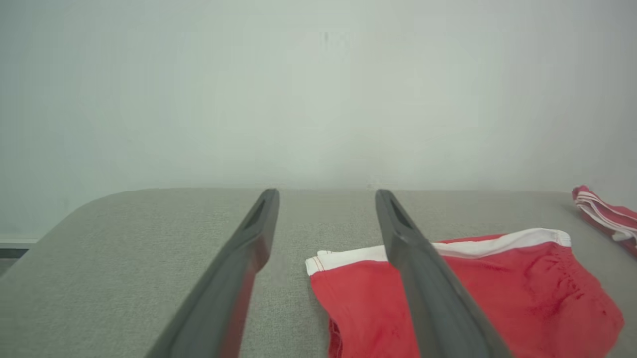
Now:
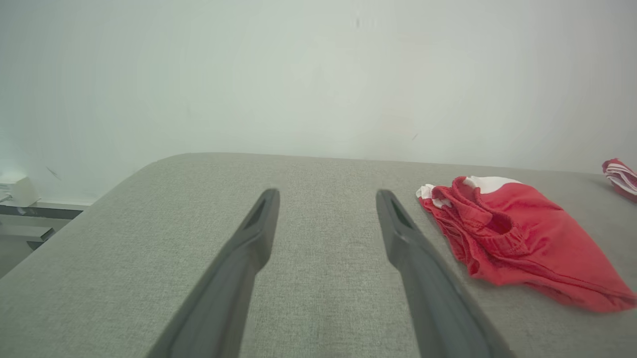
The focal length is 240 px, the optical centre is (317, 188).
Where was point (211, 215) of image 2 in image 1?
[152, 308]
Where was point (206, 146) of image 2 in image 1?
[153, 172]
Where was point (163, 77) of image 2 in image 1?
[93, 93]
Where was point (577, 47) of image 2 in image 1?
[547, 67]
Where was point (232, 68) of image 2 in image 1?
[179, 83]
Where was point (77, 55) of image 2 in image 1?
out of view
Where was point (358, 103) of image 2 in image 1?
[328, 123]
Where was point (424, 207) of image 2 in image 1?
hidden
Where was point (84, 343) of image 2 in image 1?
out of view
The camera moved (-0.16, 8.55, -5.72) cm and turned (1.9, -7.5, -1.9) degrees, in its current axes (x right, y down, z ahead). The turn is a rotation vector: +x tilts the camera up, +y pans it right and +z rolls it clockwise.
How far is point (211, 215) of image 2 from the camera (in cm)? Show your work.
Same point in image 1: (152, 308)
Lens distortion: small
With the camera's turn undone = (152, 308) rotated by (-1.9, 7.5, 1.9) degrees = (189, 304)
Disparity in y = 304 − 215 = 89 px
Pixels from centre = 304 − 188 = 116 px
Depth = (focal length × move down − pixels from centre × move ahead) / disparity = (240 × 8.55 − 116 × (-5.72)) / 89 = (2052 − (-663.52)) / 89 = 2715.52 / 89 = 30.5 cm
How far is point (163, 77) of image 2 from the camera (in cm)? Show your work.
Same point in image 1: (93, 93)
Lens distortion: too large to triangulate
Estimated depth ≈ 56.6 cm
